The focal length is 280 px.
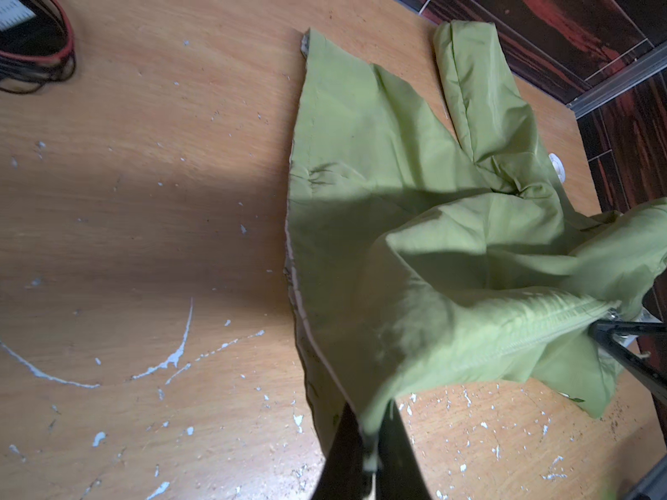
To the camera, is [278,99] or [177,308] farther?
[278,99]

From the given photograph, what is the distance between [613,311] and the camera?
21.8 cm

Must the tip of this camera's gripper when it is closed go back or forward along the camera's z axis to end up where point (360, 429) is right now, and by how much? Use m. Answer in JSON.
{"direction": "back", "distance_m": 0.019}

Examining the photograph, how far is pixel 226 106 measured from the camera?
266mm

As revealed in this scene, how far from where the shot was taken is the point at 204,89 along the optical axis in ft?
0.861

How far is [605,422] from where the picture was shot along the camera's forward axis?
38.7 cm

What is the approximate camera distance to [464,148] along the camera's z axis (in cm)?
38.9

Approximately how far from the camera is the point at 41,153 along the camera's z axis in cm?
20.8

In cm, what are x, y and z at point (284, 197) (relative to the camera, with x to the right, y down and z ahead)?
(-4.2, -4.5, 26.6)

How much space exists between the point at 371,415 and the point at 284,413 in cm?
17.2

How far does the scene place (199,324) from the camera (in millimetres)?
216

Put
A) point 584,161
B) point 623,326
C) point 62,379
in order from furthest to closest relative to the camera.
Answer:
point 584,161, point 623,326, point 62,379

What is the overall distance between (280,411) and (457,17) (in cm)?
60.7

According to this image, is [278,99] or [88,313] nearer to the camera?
[88,313]

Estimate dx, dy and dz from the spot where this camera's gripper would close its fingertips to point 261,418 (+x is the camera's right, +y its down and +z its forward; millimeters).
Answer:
(-63, 65, 122)

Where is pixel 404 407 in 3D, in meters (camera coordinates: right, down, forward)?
(0.070, 0.142, 0.261)

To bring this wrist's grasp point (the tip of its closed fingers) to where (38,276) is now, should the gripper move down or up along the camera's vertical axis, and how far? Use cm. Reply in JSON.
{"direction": "up", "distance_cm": 3.8}

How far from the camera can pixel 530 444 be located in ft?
1.029

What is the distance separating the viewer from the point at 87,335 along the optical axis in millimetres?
193

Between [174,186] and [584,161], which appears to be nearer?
[174,186]

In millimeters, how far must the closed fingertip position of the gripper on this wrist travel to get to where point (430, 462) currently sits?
231

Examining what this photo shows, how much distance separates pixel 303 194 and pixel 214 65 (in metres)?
0.135

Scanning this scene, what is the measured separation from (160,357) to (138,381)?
0.016 meters

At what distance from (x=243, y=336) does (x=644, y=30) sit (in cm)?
85.2

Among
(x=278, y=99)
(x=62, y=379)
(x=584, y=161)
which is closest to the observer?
(x=62, y=379)

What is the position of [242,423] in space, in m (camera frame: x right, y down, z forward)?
(-0.064, 0.118, 0.210)

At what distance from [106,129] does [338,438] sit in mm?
255
